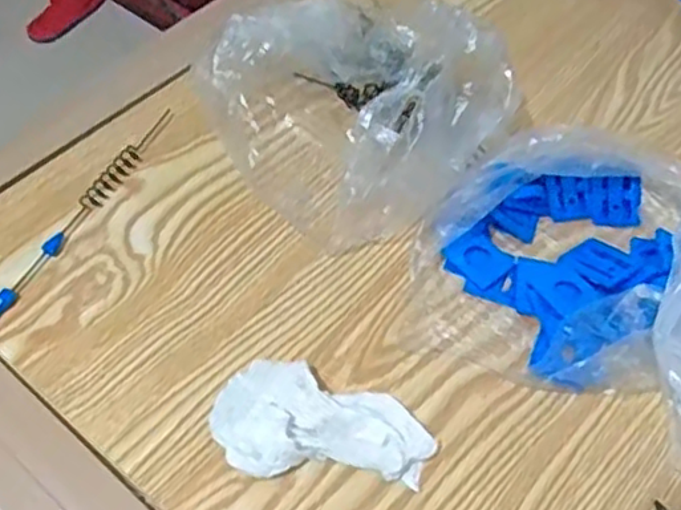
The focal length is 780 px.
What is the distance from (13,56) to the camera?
6.538 feet

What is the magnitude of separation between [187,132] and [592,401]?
1.121 feet

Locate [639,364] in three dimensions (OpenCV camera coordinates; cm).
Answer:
(17.6, 6.5, 45.8)

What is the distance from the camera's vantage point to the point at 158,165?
562 millimetres

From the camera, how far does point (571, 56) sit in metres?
0.67

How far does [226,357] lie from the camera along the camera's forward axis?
1.549 ft

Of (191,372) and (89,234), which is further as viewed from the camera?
(89,234)

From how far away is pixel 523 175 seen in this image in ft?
1.71

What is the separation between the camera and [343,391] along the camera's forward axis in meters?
0.45

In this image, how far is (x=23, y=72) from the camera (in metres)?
2.02

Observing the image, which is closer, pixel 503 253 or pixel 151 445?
pixel 151 445

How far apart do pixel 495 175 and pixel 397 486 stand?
0.21 metres

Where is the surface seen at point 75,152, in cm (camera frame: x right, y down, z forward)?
(-19.6, -7.6, 57.3)

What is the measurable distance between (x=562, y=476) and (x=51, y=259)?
344 mm

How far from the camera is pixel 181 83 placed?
0.61m

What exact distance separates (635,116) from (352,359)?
12.61 inches

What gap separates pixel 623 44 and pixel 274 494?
49.3 cm

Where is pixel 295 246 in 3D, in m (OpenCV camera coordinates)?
(-0.031, -0.006, 0.524)

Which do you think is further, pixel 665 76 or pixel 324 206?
pixel 665 76

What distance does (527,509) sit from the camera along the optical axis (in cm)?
42.4

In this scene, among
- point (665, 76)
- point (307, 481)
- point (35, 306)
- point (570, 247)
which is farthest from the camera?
point (665, 76)

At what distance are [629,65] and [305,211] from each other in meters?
0.32

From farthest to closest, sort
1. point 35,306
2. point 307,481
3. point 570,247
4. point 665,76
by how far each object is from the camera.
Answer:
point 665,76 → point 570,247 → point 35,306 → point 307,481
